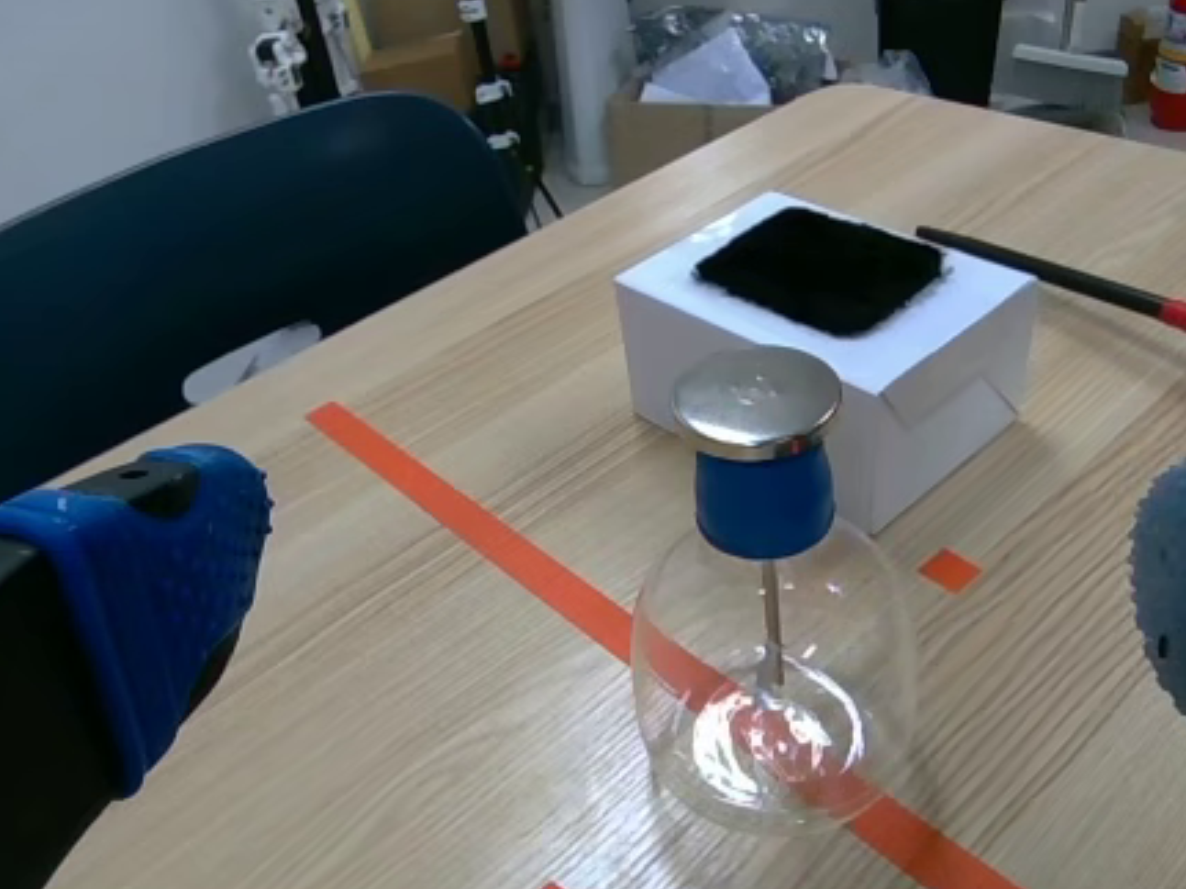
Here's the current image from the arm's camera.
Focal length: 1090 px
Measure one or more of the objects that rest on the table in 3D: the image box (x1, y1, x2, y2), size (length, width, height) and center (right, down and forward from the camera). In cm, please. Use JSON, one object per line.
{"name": "clear glass bottle", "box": [630, 347, 916, 834], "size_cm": [8.1, 6.0, 15.6], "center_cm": [5.3, 5.7, 32.7]}

